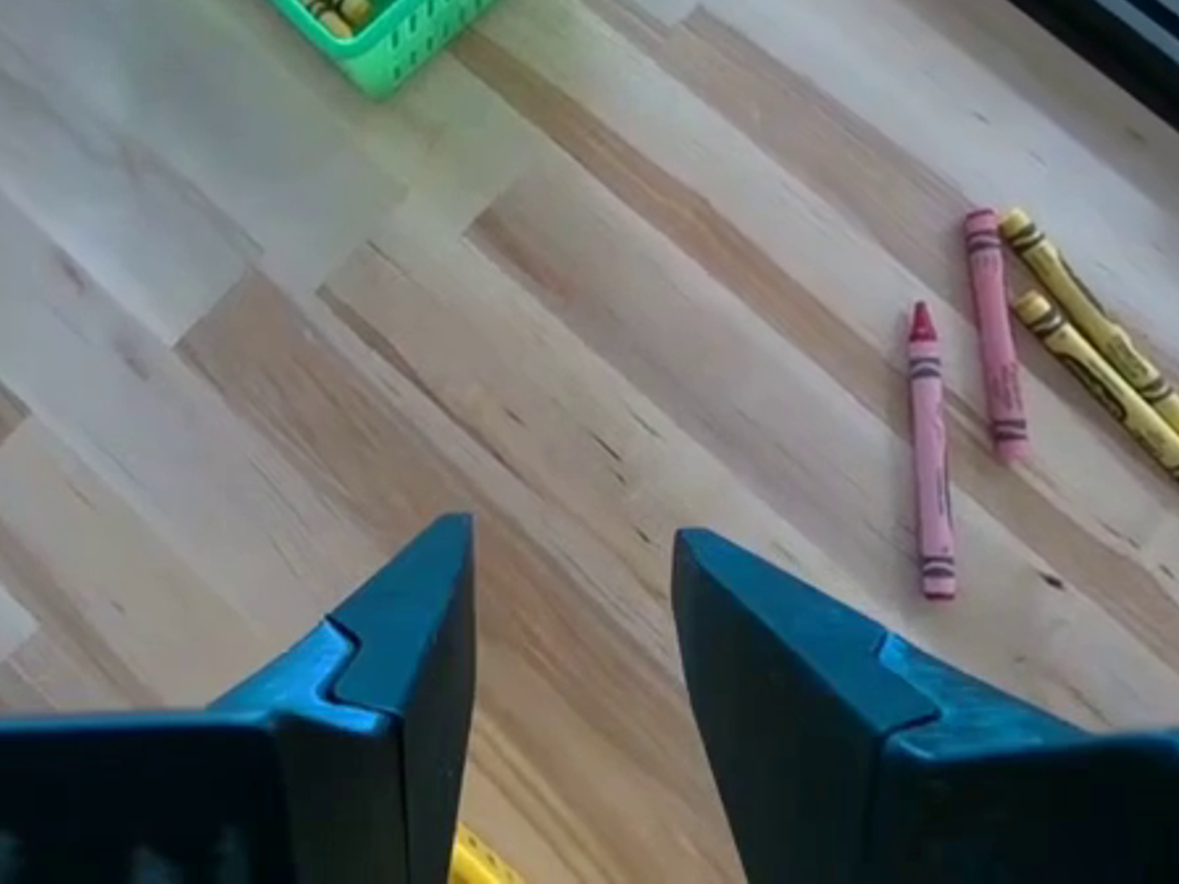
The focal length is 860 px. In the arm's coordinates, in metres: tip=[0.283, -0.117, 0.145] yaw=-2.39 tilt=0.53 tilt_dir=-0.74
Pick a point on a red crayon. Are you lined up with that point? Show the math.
Red crayon: at (935, 538)
Spot straight below the gripper: (574, 556)
Error right in the image ≈ 0.109 m
Error up in the image ≈ 0.005 m
Image right, in the arm's axes = (cos(yaw), sin(yaw)) = (cos(-2.39), sin(-2.39)) = (-0.731, -0.683)
Image up, in the arm's axes = (-sin(yaw), cos(yaw)) = (0.683, -0.731)
Move = error right × image right + error up × image up = 0.109 × (-0.731, -0.683) + 0.005 × (0.683, -0.731) = (-0.076, -0.078) m
Goal = tip + move = (0.283, -0.117) + (-0.076, -0.078) = (0.207, -0.195) m
Length of the move = √((-0.076)² + (-0.078)²) = 0.109 m
Lined up (within 0.02 m)? 0.109 ≥ 0.02, so no
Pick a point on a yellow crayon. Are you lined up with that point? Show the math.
Yellow crayon: at (1022, 238)
Spot straight below the gripper: (574, 556)
Error right in the image ≈ 0.142 m
Error up in the image ≈ 0.100 m
Image right, in the arm's axes = (cos(yaw), sin(yaw)) = (cos(-2.39), sin(-2.39)) = (-0.731, -0.683)
Image up, in the arm's axes = (-sin(yaw), cos(yaw)) = (0.683, -0.731)
Move = error right × image right + error up × image up = 0.142 × (-0.731, -0.683) + 0.100 × (0.683, -0.731) = (-0.036, -0.170) m
Goal = tip + move = (0.283, -0.117) + (-0.036, -0.170) = (0.247, -0.287) m
Length of the move = √((-0.036)² + (-0.170)²) = 0.174 m
Lined up (within 0.02 m)? 0.174 ≥ 0.02, so no
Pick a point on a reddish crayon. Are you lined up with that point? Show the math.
Reddish crayon: at (1006, 411)
Spot straight below the gripper: (574, 556)
Error right in the image ≈ 0.133 m
Error up in the image ≈ 0.044 m
Image right, in the arm's axes = (cos(yaw), sin(yaw)) = (cos(-2.39), sin(-2.39)) = (-0.731, -0.683)
Image up, in the arm's axes = (-sin(yaw), cos(yaw)) = (0.683, -0.731)
Move = error right × image right + error up × image up = 0.133 × (-0.731, -0.683) + 0.044 × (0.683, -0.731) = (-0.067, -0.123) m
Goal = tip + move = (0.283, -0.117) + (-0.067, -0.123) = (0.216, -0.240) m
Length of the move = √((-0.067)² + (-0.123)²) = 0.140 m
Lined up (within 0.02 m)? 0.140 ≥ 0.02, so no
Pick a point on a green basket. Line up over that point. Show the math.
Green basket: at (427, 3)
Spot straight below the gripper: (574, 556)
Error right in the image ≈ -0.041 m
Error up in the image ≈ 0.155 m
Image right, in the arm's axes = (cos(yaw), sin(yaw)) = (cos(-2.39), sin(-2.39)) = (-0.731, -0.683)
Image up, in the arm's axes = (-sin(yaw), cos(yaw)) = (0.683, -0.731)
Move = error right × image right + error up × image up = -0.041 × (-0.731, -0.683) + 0.155 × (0.683, -0.731) = (0.136, -0.085) m
Goal = tip + move = (0.283, -0.117) + (0.136, -0.085) = (0.419, -0.202) m
Length of the move = √(0.136² + (-0.085)²) = 0.160 m
Lined up already (within 0.02 m)? 0.160 ≥ 0.02, so no
